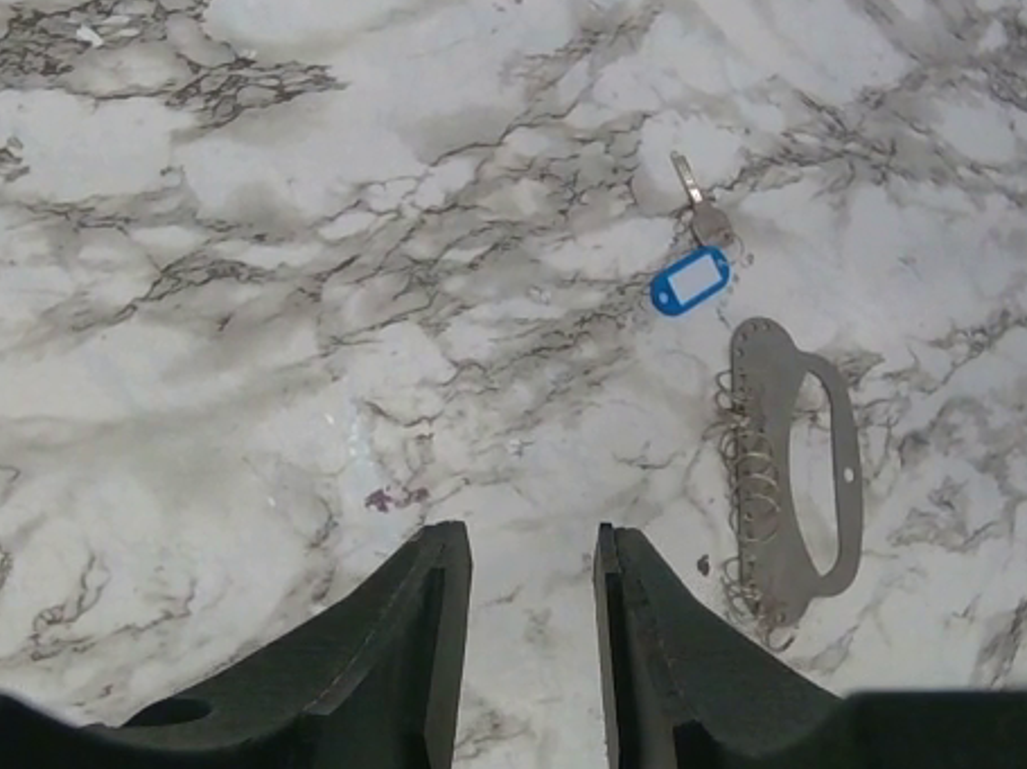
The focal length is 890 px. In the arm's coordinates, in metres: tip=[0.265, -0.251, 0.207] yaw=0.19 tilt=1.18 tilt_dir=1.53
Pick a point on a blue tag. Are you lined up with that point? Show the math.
Blue tag: at (696, 278)
Where the gripper would land, going straight down: (290, 606)
Gap right in the picture ≈ 0.176 m
Gap up in the picture ≈ 0.160 m
Picture right, in the arm's axes = (cos(yaw), sin(yaw)) = (cos(0.19), sin(0.19)) = (0.982, 0.189)
Picture up, in the arm's axes = (-sin(yaw), cos(yaw)) = (-0.189, 0.982)
Move = gap right × picture right + gap up × picture up = 0.176 × (0.982, 0.189) + 0.160 × (-0.189, 0.982) = (0.143, 0.190) m
New position = tip + move = (0.265, -0.251) + (0.143, 0.190) = (0.408, -0.061) m
Length of the move = √(0.143² + 0.190²) = 0.238 m
Lined up (within 0.02 m)? 0.238 ≥ 0.02, so no
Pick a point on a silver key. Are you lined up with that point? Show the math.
Silver key: at (712, 228)
Where the gripper would land, going straight down: (290, 606)
Gap right in the picture ≈ 0.188 m
Gap up in the picture ≈ 0.190 m
Picture right, in the arm's axes = (cos(yaw), sin(yaw)) = (cos(0.19), sin(0.19)) = (0.982, 0.189)
Picture up, in the arm's axes = (-sin(yaw), cos(yaw)) = (-0.189, 0.982)
Move = gap right × picture right + gap up × picture up = 0.188 × (0.982, 0.189) + 0.190 × (-0.189, 0.982) = (0.149, 0.222) m
New position = tip + move = (0.265, -0.251) + (0.149, 0.222) = (0.414, -0.029) m
Length of the move = √(0.149² + 0.222²) = 0.267 m
Lined up (within 0.02 m)? 0.267 ≥ 0.02, so no
